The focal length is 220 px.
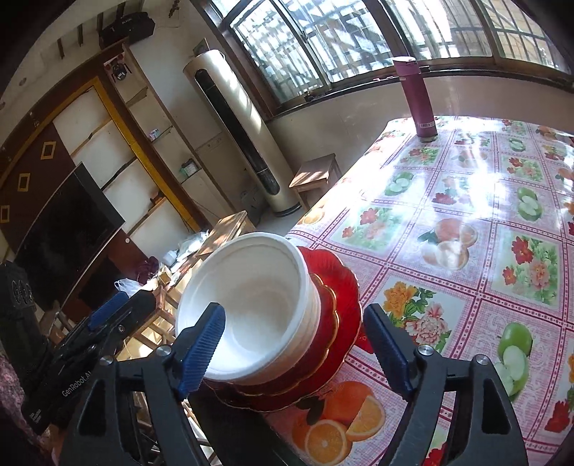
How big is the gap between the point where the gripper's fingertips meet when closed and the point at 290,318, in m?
0.086

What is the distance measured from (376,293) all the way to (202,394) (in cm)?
25.7

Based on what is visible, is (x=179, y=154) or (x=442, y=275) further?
(x=179, y=154)

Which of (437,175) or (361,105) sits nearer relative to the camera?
(437,175)

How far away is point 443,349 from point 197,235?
1.884m

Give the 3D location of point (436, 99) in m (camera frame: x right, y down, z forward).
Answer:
(0.811, -0.836, 0.841)

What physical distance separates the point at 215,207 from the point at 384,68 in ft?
5.893

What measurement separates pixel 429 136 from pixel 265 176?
1.603 m

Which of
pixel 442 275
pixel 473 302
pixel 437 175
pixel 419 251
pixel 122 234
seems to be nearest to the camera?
pixel 473 302

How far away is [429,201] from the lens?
0.297m

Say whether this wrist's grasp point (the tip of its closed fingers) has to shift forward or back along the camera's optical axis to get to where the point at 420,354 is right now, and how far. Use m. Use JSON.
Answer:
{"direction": "back", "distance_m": 0.061}

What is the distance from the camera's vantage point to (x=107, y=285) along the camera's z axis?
1442mm

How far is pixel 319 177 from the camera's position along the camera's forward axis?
1.268 m

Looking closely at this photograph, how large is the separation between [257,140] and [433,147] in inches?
62.50

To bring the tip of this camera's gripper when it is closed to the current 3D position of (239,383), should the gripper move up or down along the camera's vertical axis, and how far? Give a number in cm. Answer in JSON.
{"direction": "down", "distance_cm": 8.7}

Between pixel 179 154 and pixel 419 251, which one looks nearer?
pixel 419 251

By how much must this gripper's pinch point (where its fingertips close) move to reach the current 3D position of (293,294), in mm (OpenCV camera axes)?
(-1, 11, 88)

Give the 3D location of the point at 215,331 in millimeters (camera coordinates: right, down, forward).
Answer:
(-39, 42, 100)

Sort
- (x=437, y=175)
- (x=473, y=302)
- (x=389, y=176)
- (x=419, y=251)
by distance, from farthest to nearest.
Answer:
(x=389, y=176) > (x=437, y=175) > (x=419, y=251) > (x=473, y=302)

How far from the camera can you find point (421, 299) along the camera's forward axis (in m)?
0.203

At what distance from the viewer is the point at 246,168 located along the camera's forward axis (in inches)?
75.24

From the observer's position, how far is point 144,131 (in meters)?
1.372

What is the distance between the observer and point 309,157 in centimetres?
189.9

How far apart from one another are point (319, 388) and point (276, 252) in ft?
0.431

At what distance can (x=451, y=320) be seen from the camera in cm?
16.7

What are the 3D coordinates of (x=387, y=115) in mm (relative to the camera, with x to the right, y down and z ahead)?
(613, -847, 1145)

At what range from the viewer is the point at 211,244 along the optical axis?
1.275 meters
